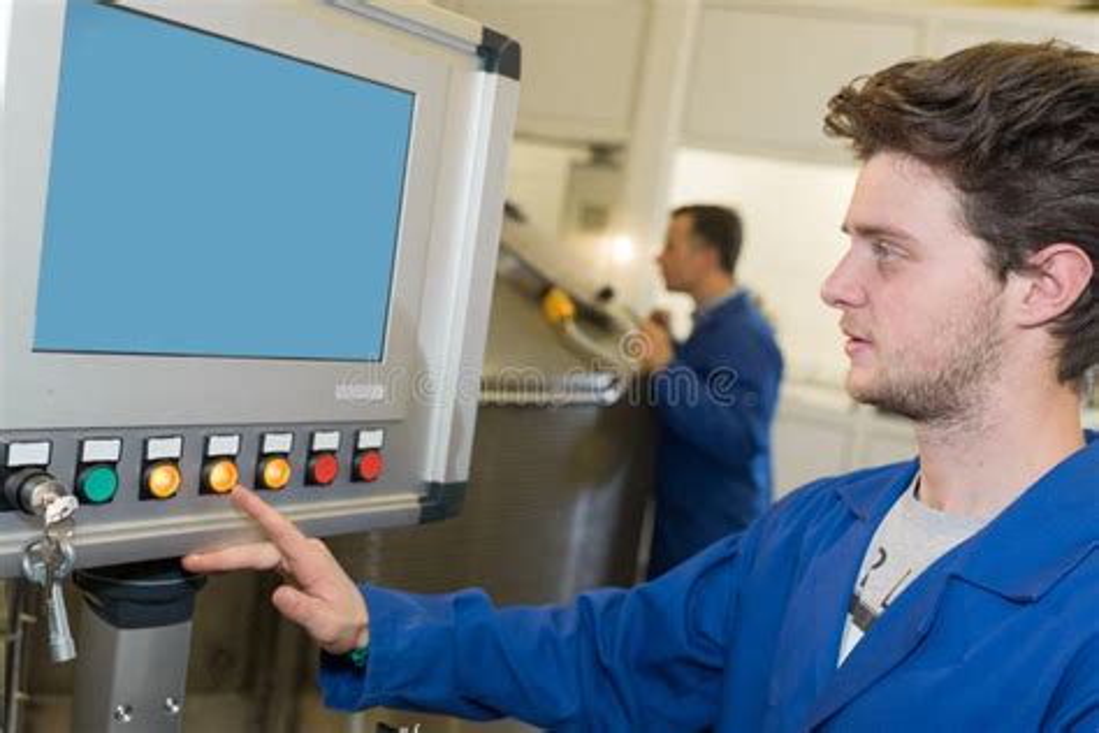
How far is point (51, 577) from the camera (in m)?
0.605
